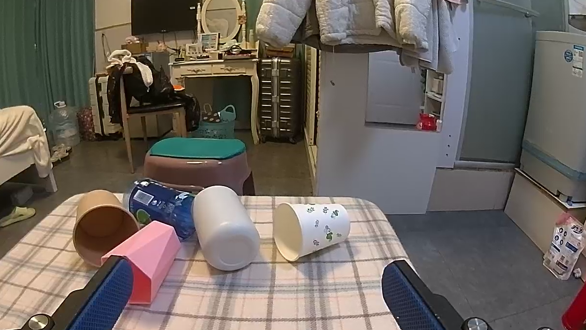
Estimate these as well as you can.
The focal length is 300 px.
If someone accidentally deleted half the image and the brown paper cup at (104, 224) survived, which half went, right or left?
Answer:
right
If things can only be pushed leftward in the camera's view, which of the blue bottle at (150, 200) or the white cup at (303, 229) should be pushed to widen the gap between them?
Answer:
the blue bottle
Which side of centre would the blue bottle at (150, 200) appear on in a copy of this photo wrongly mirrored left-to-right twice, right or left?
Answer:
left
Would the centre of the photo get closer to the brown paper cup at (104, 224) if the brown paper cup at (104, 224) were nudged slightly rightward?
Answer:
yes
